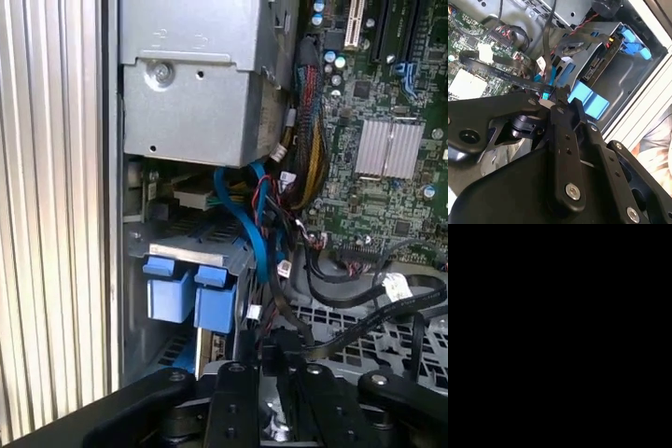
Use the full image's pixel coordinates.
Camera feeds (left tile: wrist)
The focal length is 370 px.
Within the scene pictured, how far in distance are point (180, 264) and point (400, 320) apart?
0.217m

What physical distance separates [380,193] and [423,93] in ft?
0.263

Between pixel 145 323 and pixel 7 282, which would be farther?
pixel 7 282

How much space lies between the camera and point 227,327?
21.3cm

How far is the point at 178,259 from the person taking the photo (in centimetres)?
21.1

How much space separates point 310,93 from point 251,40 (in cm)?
7.4

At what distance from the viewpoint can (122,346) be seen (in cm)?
23.2

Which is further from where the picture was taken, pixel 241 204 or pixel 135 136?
pixel 241 204

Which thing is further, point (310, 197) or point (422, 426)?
point (310, 197)

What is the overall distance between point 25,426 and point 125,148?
525 mm

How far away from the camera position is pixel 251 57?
0.162m

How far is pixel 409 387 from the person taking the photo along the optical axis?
9.8cm

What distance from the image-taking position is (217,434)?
0.250ft

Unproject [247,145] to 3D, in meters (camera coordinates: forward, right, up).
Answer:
(0.184, 0.012, 0.039)

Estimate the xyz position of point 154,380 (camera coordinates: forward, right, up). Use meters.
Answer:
(0.105, -0.020, -0.045)

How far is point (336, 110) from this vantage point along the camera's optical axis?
29.0 cm

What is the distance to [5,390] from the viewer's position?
52.6cm
